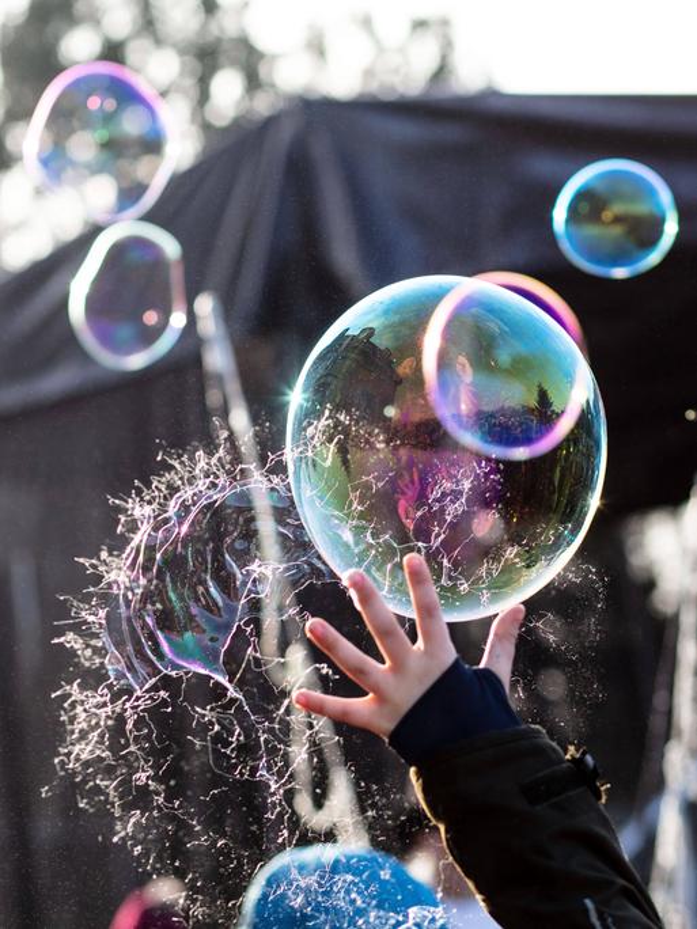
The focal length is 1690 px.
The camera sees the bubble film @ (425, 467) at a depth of 49.4in.
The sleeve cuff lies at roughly 39.5in from the camera.
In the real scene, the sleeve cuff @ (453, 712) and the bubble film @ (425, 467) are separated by 11.4in, point to point.
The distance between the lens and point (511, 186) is 68.2in.
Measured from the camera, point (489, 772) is 39.3in away.
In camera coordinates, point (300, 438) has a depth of 50.7in.
